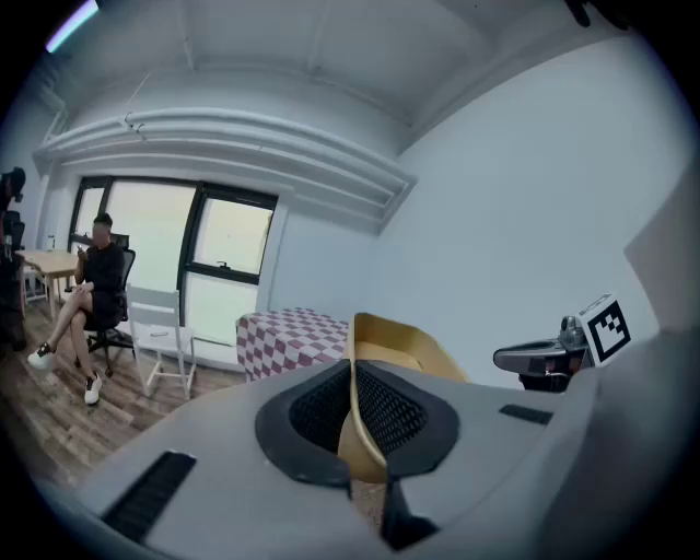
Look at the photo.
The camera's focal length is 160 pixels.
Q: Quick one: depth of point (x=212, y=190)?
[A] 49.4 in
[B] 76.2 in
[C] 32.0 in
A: A
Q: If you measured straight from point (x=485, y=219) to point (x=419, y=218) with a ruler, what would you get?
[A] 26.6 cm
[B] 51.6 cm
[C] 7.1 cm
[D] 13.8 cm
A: B
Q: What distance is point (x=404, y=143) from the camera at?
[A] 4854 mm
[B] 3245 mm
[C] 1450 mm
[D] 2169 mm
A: C
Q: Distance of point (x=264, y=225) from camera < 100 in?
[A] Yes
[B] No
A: A
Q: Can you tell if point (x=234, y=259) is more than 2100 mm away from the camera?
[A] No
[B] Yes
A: A
